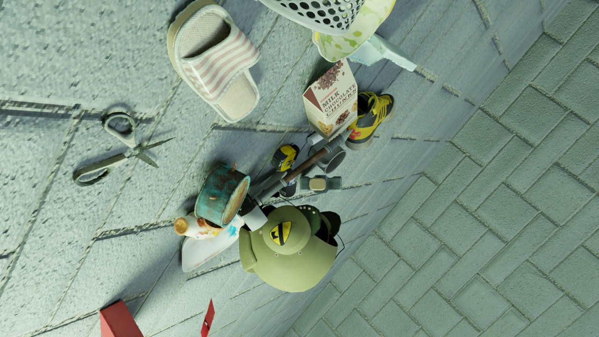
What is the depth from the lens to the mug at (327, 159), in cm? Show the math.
Edge pixels: (314, 144), (338, 166)
Actual size across the line of sight ≈ 8.7 cm
Apparent size = √((338 − 314)² + (166 − 144)²) = 33 px
Focal length ≈ 430 px
Depth = focal length × actual size ÷ apparent size = 430 × 8.7 ÷ 33 = 113.4 cm
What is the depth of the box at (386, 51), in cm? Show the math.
Edge pixels: (356, 50), (417, 66)
Actual size across the line of sight ≈ 13.3 cm
Apparent size = √((417 − 356)² + (66 − 50)²) = 63 px
Depth = focal length × actual size ÷ apparent size = 430 × 13.3 ÷ 63 = 90.8 cm
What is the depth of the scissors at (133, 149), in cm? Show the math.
Edge pixels: (124, 112), (85, 186)
Actual size across the line of sight ≈ 12.3 cm
Apparent size = √((124 − 85)² + (186 − 112)²) = 84 px
Depth = focal length × actual size ÷ apparent size = 430 × 12.3 ÷ 84 = 63.0 cm
